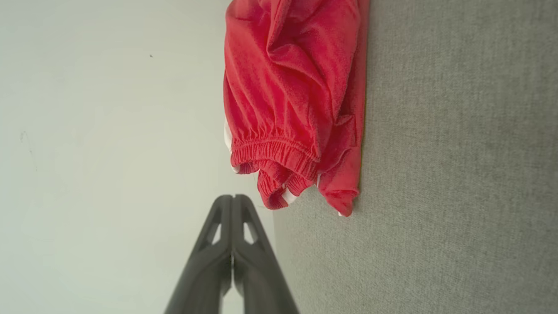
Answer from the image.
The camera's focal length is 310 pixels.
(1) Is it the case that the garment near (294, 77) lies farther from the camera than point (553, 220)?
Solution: Yes.
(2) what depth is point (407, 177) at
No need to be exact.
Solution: 7 inches.
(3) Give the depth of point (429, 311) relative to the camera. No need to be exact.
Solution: 7 inches.
